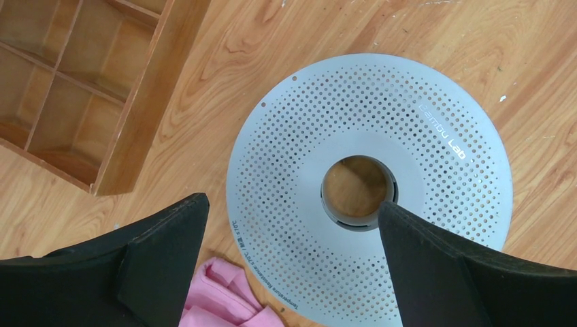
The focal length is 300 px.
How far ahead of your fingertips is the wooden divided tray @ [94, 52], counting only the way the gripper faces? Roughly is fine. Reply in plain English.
Along the gripper's pointing direction, the wooden divided tray @ [94, 52] lies ahead of the fingertips by 8 in.
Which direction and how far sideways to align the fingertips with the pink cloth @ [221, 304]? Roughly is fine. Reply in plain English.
To line the gripper up with the pink cloth @ [221, 304], it needs to move 3 in to the left.
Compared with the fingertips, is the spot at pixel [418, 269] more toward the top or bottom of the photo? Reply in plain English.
The spot at pixel [418, 269] is closer to the bottom edge than the fingertips.
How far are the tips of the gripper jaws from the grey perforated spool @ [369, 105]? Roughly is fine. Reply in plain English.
The grey perforated spool @ [369, 105] is located 4 in from the end effector's fingertips.
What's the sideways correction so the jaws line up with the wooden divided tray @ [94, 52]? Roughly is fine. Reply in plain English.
The lateral offset of the wooden divided tray @ [94, 52] from the gripper fingertips is 8 in to the left.
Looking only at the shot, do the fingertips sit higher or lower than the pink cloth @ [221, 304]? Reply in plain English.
In the shot, the fingertips appear higher than the pink cloth @ [221, 304].
